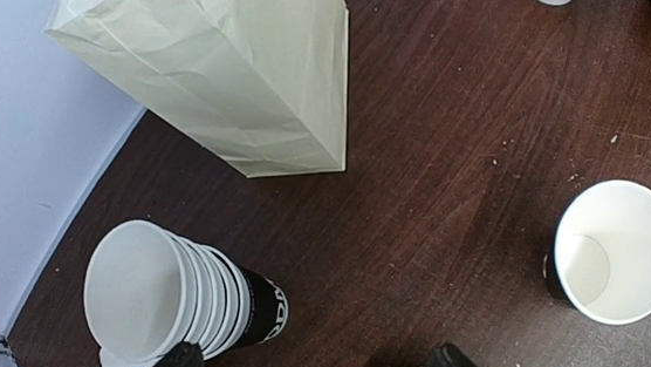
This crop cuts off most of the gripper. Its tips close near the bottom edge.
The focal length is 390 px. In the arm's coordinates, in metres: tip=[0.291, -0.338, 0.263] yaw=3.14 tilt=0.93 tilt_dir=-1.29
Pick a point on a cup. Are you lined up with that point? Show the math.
Cup: pixel (609, 266)
Where the gripper would land if lowered vertically: (419, 345)
Error right in the image ≈ 0.172 m
Error up in the image ≈ 0.042 m
Image right, in the arm's axes = (cos(yaw), sin(yaw)) = (cos(3.14), sin(3.14)) = (-1.000, 0.002)
Image up, in the arm's axes = (-sin(yaw), cos(yaw)) = (-0.002, -1.000)
Move = error right * image right + error up * image up = 0.172 * (-1.000, 0.002) + 0.042 * (-0.002, -1.000) = (-0.172, -0.042) m
Target = tip + move = (0.291, -0.338) + (-0.172, -0.042) = (0.119, -0.380) m
Length of the move = sqrt((-0.172)^2 + (-0.042)^2) = 0.177 m
Lined up (within 0.02 m)? 0.177 >= 0.02, so no
